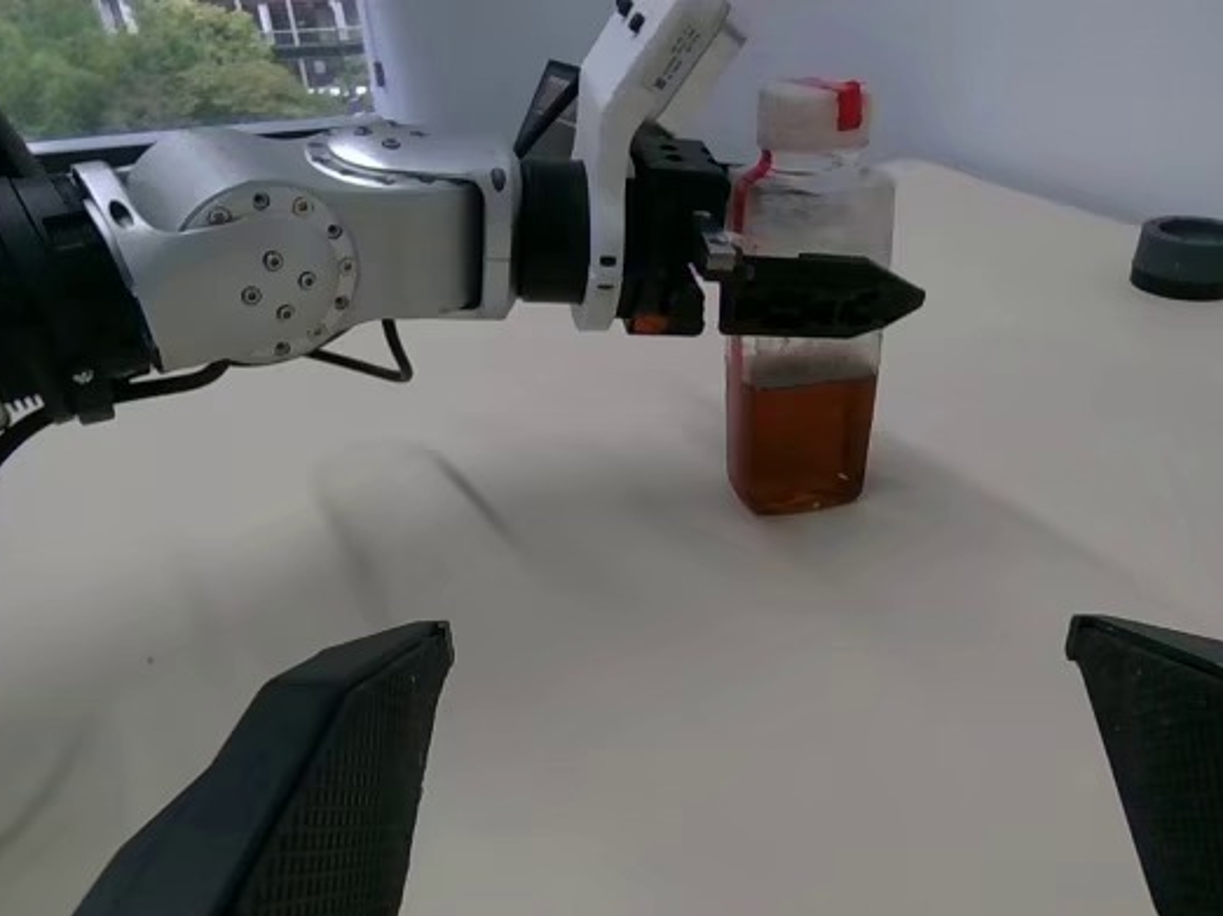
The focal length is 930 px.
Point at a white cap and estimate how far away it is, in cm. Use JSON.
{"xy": [809, 115], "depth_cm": 32.2}
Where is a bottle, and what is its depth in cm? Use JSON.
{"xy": [809, 200], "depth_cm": 33.1}
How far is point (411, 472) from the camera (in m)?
0.418
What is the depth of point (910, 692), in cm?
29.4
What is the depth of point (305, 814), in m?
0.065
